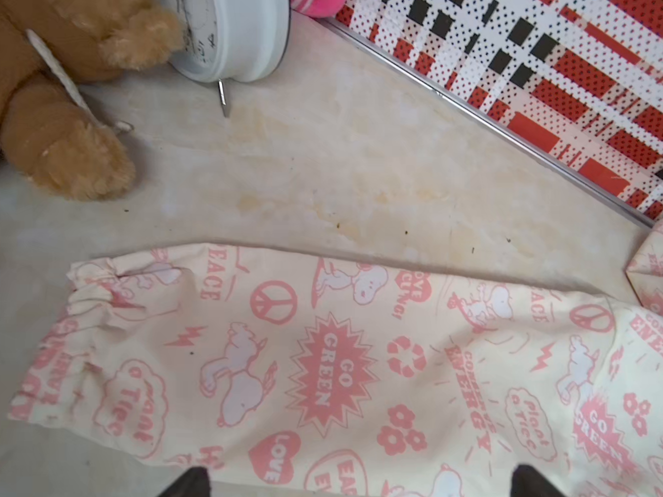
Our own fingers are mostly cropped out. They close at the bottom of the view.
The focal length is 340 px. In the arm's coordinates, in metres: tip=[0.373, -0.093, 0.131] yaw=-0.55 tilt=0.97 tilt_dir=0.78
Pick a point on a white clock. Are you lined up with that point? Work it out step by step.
White clock: pixel (230, 38)
Going straight down, the gripper lands at: (292, 477)
Gap right in the image ≈ -0.072 m
Gap up in the image ≈ 0.244 m
Image right, in the arm's axes = (cos(yaw), sin(yaw)) = (cos(-0.55), sin(-0.55)) = (0.853, -0.523)
Image up, in the arm's axes = (-sin(yaw), cos(yaw)) = (0.523, 0.853)
Move = gap right × image right + gap up × image up = -0.072 × (0.853, -0.523) + 0.244 × (0.523, 0.853) = (0.066, 0.246) m
New position = tip + move = (0.373, -0.093) + (0.066, 0.246) = (0.439, 0.153) m
Distance to move = √(0.066² + 0.246²) = 0.255 m
Lined up (within 0.02 m)? 0.255 ≥ 0.02, so no
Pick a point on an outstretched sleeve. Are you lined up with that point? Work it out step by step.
Outstretched sleeve: pixel (289, 371)
Going straight down, the gripper lands at: (292, 477)
Gap right in the image ≈ -0.007 m
Gap up in the image ≈ 0.057 m
Image right, in the arm's axes = (cos(yaw), sin(yaw)) = (cos(-0.55), sin(-0.55)) = (0.853, -0.523)
Image up, in the arm's axes = (-sin(yaw), cos(yaw)) = (0.523, 0.853)
Move = gap right × image right + gap up × image up = -0.007 × (0.853, -0.523) + 0.057 × (0.523, 0.853) = (0.024, 0.052) m
New position = tip + move = (0.373, -0.093) + (0.024, 0.052) = (0.397, -0.041) m
Distance to move = √(0.024² + 0.052²) = 0.057 m
Lined up (within 0.02 m)? 0.057 ≥ 0.02, so no
